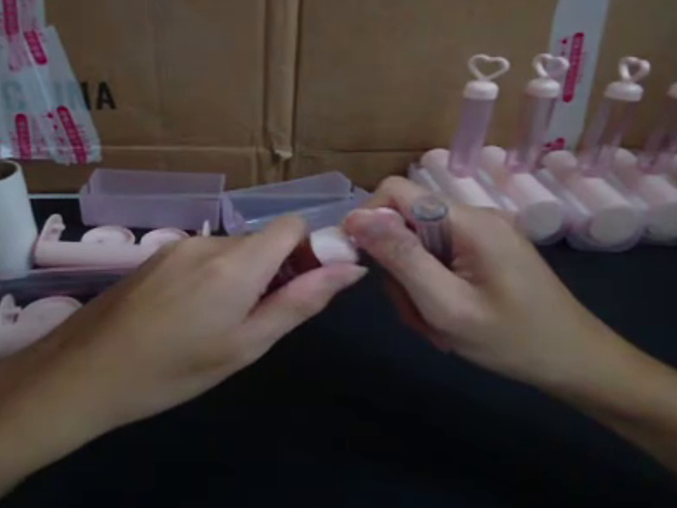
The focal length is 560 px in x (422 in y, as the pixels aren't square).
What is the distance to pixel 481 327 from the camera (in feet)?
0.781

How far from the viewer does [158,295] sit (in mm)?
221

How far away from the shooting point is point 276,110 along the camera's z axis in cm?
47.1

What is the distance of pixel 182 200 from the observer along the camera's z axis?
0.461 m

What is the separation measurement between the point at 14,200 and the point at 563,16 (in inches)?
18.75

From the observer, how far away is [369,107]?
1.612 feet

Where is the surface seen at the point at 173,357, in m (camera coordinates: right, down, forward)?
(-0.060, 0.048, 0.221)

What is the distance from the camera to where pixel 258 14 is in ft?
1.293

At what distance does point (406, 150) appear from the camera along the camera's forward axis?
535mm

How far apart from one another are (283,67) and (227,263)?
298mm

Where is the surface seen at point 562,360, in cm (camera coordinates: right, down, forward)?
(8.2, 4.9, 24.3)

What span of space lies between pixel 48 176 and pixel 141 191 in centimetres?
10.5

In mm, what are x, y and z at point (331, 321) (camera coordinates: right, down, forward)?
(-6, 55, 401)

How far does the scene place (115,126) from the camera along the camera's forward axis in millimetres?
457

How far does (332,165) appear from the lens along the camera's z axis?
531mm
